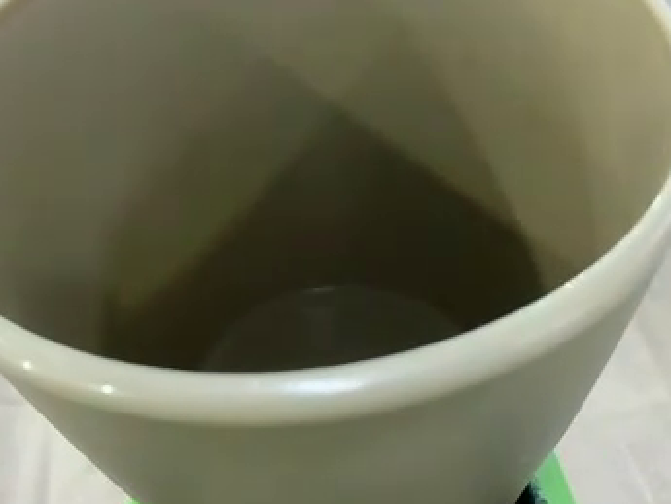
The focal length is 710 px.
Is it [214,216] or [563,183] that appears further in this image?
[214,216]

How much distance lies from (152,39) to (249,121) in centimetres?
2.4

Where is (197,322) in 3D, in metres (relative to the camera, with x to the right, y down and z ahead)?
(-0.028, 0.014, 0.141)

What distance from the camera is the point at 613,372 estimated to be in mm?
230

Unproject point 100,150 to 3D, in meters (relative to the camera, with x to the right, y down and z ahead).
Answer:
(-0.037, -0.016, 0.107)

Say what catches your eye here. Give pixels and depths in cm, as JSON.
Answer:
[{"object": "brown tumbler", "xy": [304, 207], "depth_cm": 13.8}]

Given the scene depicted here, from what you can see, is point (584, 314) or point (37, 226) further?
point (37, 226)

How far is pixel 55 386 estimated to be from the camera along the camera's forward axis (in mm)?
52

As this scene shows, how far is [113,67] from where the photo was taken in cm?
10.4

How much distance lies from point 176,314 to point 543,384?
0.090m

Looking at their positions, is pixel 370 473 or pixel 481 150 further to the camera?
pixel 481 150

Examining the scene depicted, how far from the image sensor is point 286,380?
52mm

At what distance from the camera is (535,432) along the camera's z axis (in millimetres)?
73

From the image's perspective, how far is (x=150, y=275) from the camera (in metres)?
0.126

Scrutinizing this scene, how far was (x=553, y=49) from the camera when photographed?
96mm

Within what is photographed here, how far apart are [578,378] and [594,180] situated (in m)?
0.039

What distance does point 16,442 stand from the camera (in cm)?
24.1

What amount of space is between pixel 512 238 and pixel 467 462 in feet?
0.202
